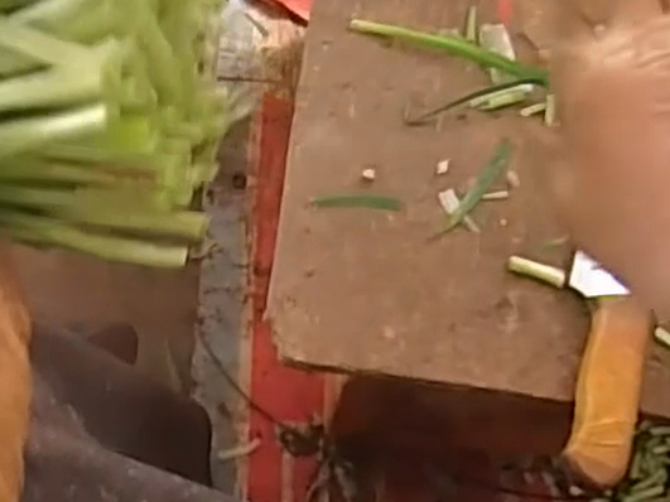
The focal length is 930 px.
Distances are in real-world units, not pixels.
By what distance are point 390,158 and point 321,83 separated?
72mm

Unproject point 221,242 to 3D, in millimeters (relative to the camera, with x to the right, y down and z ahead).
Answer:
(-118, -9, 955)

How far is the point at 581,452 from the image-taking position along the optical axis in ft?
1.759

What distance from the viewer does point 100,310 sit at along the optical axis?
36.35 inches

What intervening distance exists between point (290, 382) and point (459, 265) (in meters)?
0.344

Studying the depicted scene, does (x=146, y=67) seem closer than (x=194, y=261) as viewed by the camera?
Yes

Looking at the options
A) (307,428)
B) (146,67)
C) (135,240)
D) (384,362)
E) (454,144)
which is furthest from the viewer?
(307,428)

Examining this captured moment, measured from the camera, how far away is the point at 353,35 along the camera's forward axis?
659 mm

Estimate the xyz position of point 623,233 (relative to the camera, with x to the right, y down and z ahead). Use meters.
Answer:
(0.092, -0.006, 0.308)

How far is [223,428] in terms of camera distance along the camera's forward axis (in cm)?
88.1

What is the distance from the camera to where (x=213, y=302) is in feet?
3.034

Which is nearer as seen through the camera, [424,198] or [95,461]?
[95,461]

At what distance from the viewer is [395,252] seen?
59.4 cm

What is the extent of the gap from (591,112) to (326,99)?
338 mm

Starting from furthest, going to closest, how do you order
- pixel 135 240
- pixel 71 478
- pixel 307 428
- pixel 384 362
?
pixel 307 428 → pixel 384 362 → pixel 71 478 → pixel 135 240

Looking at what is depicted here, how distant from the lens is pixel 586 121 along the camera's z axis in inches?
12.48

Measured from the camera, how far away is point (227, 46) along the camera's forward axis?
1047 millimetres

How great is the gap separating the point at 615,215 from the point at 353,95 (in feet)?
1.159

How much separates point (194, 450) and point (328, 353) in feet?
0.783

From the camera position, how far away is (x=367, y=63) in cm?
65.3

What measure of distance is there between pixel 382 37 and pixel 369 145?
0.292 feet

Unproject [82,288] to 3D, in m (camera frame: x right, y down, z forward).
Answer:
(-0.255, 0.038, 0.922)

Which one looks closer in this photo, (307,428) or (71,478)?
(71,478)
